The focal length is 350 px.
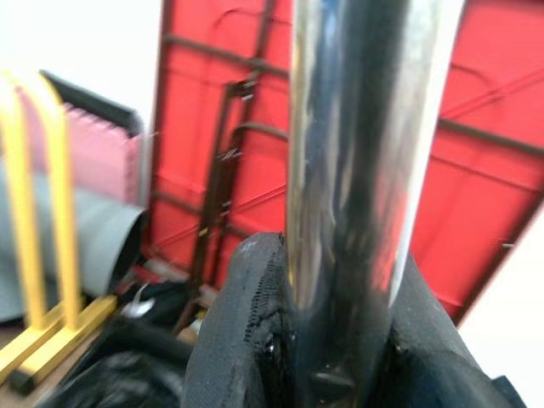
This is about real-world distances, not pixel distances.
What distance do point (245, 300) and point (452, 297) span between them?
82.1 centimetres

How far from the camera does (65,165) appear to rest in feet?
2.479

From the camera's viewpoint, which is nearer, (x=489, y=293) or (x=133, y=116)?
(x=489, y=293)

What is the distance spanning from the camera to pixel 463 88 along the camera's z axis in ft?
2.006

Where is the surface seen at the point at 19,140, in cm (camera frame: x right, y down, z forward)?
(-52.9, -12.3, 71.7)

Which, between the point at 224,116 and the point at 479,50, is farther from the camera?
the point at 224,116

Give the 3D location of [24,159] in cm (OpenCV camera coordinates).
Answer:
(-53.4, -8.7, 73.9)

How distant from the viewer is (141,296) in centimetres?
109.5

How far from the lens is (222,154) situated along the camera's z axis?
0.788 metres

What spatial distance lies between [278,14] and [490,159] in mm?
497

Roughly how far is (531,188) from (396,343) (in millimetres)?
725

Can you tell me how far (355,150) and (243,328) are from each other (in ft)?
0.119

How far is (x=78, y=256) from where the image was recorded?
35.22 inches

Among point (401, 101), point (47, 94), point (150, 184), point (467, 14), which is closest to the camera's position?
point (401, 101)

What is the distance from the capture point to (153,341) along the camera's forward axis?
0.730m

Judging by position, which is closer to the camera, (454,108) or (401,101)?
(401,101)

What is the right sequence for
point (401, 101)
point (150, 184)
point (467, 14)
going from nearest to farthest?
1. point (401, 101)
2. point (467, 14)
3. point (150, 184)

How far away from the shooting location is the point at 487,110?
2.001ft

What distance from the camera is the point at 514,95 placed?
0.588 m

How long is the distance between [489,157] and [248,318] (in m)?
0.709

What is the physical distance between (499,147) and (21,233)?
3.375 feet

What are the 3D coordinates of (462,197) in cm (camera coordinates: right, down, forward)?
(37.7, -0.4, 67.7)

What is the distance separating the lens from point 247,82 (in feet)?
2.467
